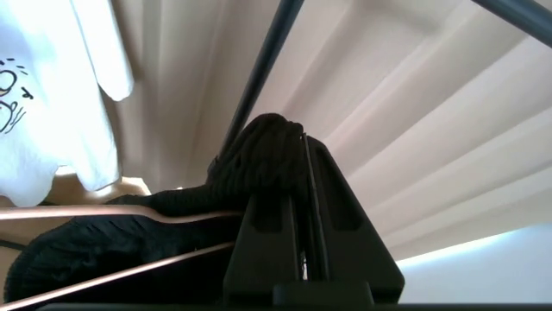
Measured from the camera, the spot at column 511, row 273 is 912 millimetres away.
